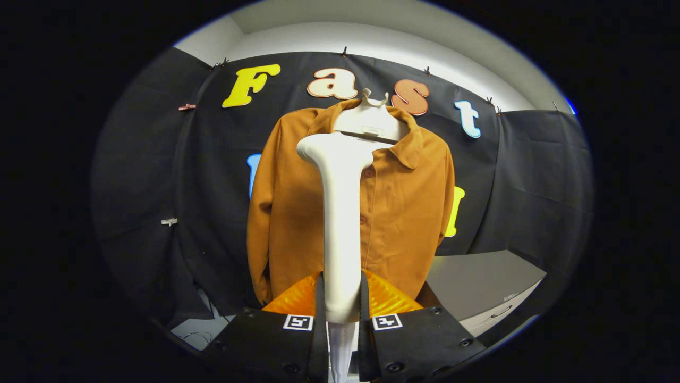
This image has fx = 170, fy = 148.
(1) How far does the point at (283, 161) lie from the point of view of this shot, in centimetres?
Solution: 31.8 cm
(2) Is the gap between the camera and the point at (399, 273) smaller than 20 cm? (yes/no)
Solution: no
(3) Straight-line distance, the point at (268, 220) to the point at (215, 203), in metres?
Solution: 0.558 m
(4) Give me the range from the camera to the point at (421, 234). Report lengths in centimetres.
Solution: 33.4 cm
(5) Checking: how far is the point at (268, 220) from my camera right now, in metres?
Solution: 0.329 m
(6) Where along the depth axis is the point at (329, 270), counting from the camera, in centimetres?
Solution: 11.5 cm
